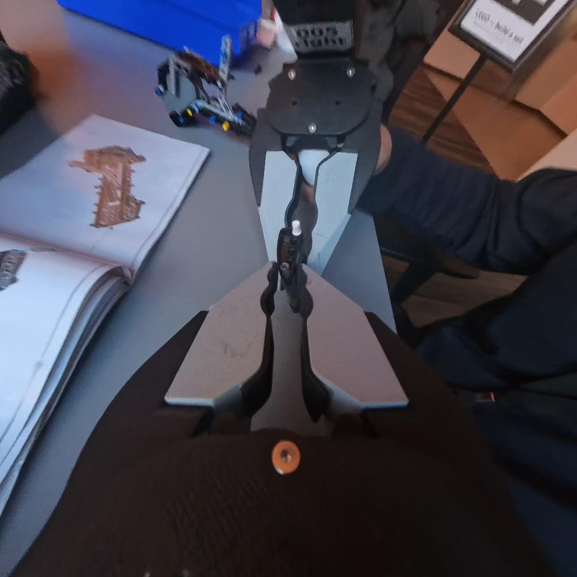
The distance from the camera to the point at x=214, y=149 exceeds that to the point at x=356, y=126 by 0.132 metres.
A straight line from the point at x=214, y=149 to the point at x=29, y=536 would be 0.335 metres long.
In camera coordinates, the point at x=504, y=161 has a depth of 2.844 metres.
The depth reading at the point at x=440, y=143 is 2.700 metres.
